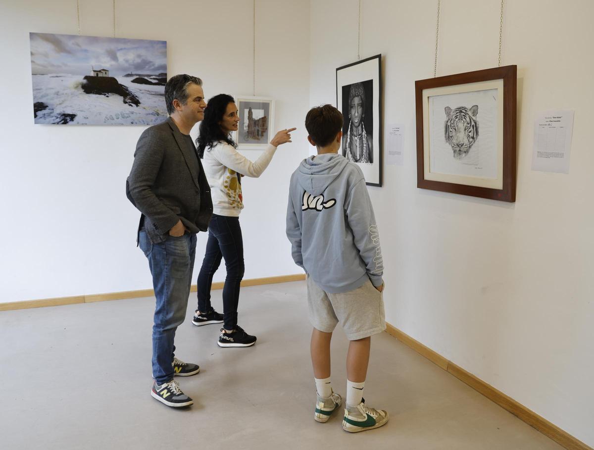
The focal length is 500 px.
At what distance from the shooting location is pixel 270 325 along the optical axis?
3.91 meters

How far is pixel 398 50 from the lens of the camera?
11.3 ft

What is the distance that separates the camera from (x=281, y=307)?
14.2ft

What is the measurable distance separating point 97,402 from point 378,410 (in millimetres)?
1512

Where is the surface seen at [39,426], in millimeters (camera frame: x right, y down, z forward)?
(-1272, 999, 2486)

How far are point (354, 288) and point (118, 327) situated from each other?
7.57ft

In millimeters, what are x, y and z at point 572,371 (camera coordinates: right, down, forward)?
(1252, 663, 2281)

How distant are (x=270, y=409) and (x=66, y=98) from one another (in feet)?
10.1

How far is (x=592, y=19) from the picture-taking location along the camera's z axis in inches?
82.8

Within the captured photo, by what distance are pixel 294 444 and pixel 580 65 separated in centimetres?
212

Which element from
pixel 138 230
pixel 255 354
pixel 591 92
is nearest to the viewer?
pixel 591 92

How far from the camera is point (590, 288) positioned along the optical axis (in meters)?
2.18

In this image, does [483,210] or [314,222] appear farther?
[483,210]

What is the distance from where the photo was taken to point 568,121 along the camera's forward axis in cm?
223

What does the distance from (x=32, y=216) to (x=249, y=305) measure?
1.99 m

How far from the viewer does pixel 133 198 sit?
8.00 ft

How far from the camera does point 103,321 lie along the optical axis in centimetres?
399

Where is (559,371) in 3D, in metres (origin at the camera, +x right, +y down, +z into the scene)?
(1.23, 0.68, 2.35)

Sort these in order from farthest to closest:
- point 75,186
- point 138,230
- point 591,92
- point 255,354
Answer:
1. point 75,186
2. point 255,354
3. point 138,230
4. point 591,92

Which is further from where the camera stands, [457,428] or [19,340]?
[19,340]

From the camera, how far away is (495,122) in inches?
101

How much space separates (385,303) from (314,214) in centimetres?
176

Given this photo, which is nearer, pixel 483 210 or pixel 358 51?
pixel 483 210
